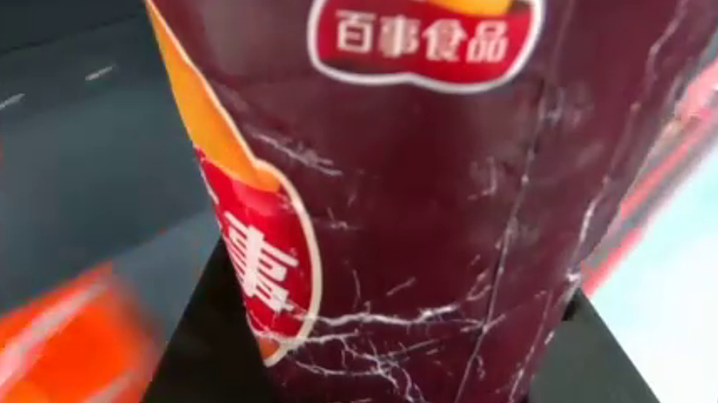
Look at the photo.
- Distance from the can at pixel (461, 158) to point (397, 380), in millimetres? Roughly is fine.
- Estimated: 31mm.
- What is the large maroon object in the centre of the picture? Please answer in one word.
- Package
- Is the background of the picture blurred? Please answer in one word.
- Yes
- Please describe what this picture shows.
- The picture shows a close view of a creased, dark maroon package with red and orange labels bearing white Chinese characters, set against a blurred background.
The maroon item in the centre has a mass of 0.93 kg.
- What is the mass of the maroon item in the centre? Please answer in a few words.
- 0.93 kg
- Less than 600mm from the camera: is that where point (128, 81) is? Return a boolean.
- true
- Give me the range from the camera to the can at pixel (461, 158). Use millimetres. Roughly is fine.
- Close to 44mm.
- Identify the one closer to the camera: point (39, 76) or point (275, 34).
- Pretty sure it's point (275, 34).
